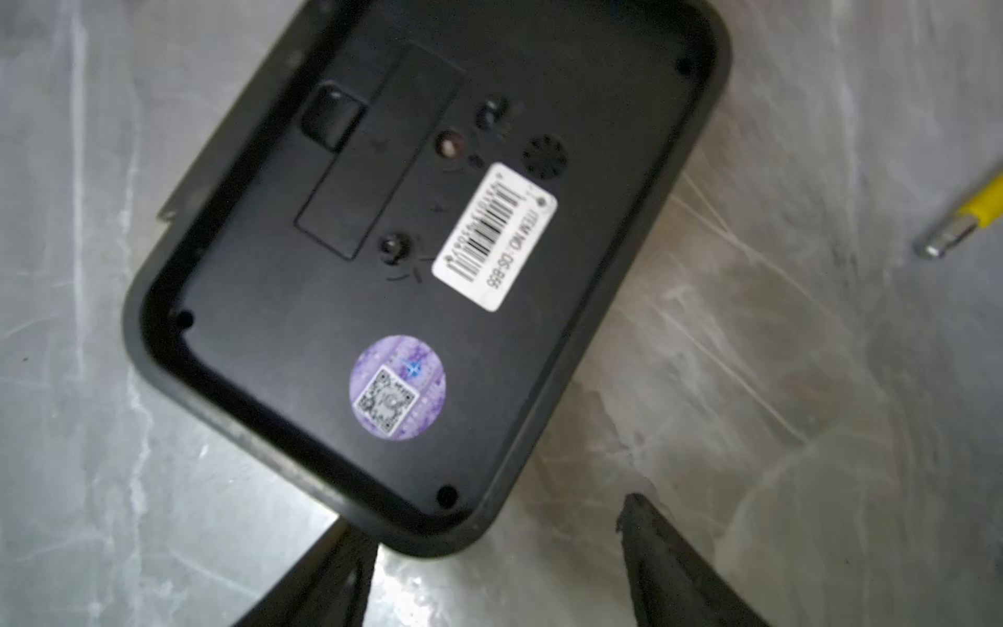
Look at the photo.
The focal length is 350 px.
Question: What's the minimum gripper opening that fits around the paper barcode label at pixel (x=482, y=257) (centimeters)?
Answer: 2.0 centimeters

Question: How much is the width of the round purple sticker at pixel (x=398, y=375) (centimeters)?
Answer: 2.4 centimeters

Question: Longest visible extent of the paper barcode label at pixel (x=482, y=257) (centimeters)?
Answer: 3.4 centimeters

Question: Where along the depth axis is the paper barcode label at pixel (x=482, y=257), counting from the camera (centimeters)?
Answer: 9.2 centimeters

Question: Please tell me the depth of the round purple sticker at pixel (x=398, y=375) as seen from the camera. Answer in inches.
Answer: 3.5 inches

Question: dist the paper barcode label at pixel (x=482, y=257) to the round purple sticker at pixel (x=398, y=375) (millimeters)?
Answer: 35 millimeters

